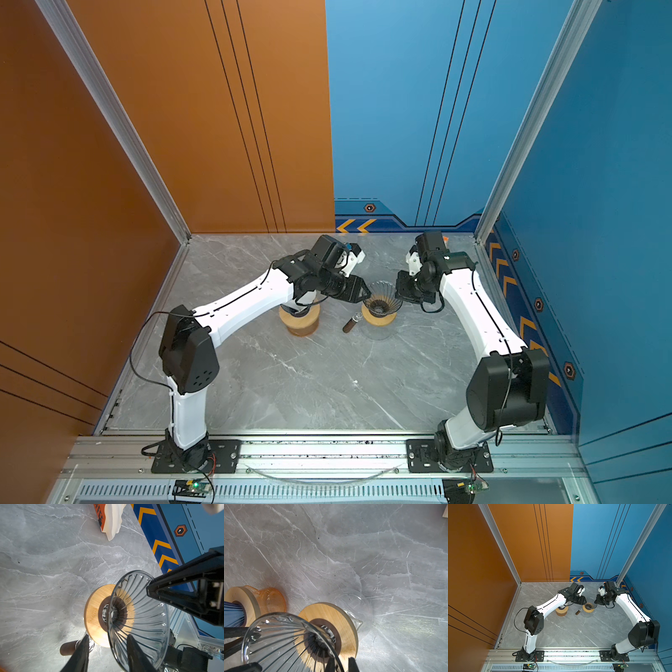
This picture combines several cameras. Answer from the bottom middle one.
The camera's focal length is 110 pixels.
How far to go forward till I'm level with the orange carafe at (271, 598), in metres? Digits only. 0.226
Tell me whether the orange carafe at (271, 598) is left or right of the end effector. left
